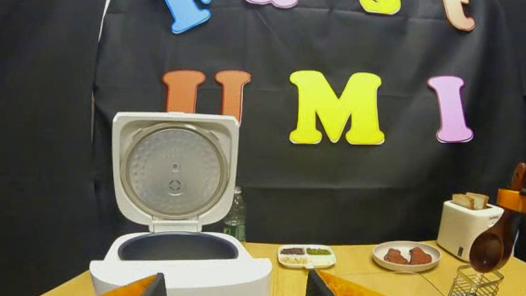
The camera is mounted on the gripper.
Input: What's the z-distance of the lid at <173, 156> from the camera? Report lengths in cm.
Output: 51.1
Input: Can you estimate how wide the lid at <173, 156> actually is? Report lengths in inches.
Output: 8.7
